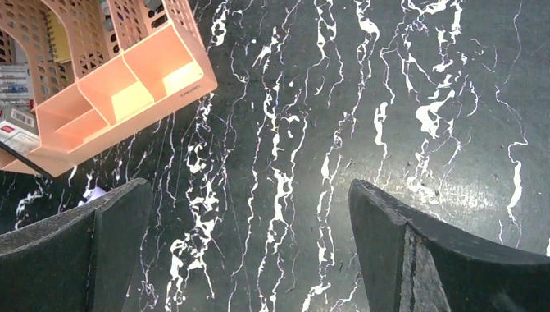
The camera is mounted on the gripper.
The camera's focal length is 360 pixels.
Q1. For this image, determine the depth of the spot at pixel <47, 230>.
A. 88 mm B. 55 mm
A1. A. 88 mm

Q2. The spot at pixel <50, 263> is how far from the camera?
A. 79 mm B. 123 mm
A2. A. 79 mm

Q3. What's the distance to the spot at pixel <237, 162> from the camera position?
A. 210 mm B. 315 mm C. 475 mm D. 139 mm
A3. C. 475 mm

